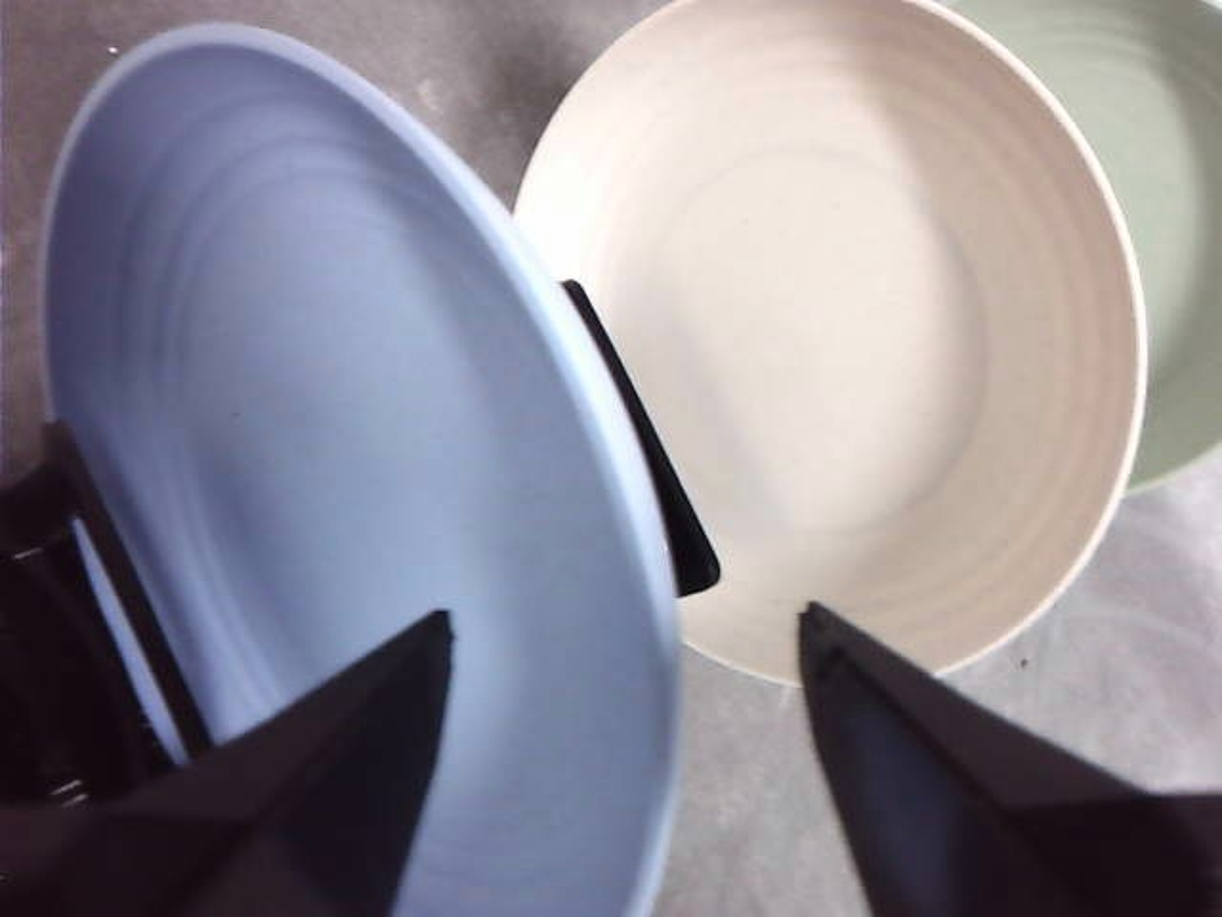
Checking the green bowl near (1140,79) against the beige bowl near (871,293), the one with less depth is the beige bowl.
